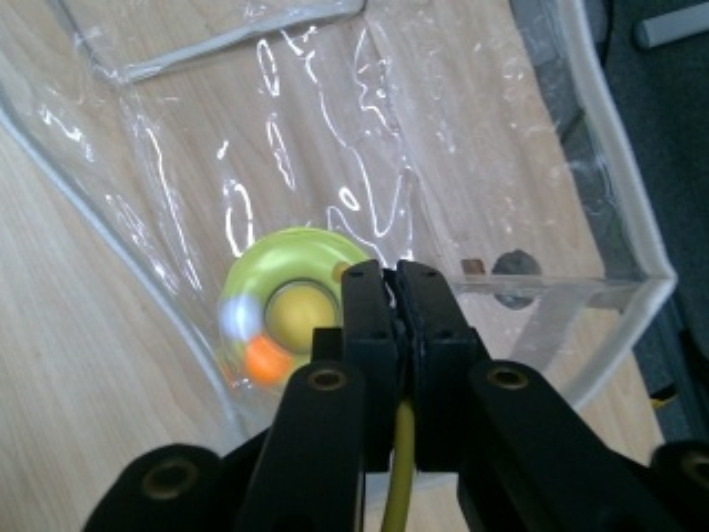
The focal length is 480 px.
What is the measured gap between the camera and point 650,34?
119.6 centimetres

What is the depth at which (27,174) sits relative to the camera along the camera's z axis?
12.62 inches

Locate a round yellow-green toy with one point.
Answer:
(284, 311)

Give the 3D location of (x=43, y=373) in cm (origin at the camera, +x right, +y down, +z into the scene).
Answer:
(-21.3, 7.3, 32.3)

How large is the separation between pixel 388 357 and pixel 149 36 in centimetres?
35.0

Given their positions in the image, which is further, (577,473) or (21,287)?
(21,287)

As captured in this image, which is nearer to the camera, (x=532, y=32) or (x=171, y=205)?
(x=171, y=205)

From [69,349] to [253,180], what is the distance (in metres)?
0.174

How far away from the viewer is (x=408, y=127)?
1.275 ft

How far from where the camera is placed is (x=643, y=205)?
0.184 m

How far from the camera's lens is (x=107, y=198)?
0.333m

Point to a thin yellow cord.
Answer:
(402, 466)

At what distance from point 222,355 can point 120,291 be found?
8.5 cm

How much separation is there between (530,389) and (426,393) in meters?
0.018

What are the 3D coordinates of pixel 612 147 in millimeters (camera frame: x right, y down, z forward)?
(99, -45, 185)

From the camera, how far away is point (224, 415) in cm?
35.3

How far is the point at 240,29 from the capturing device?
0.355 meters

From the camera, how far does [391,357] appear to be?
0.264ft

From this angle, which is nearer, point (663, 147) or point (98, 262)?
point (98, 262)
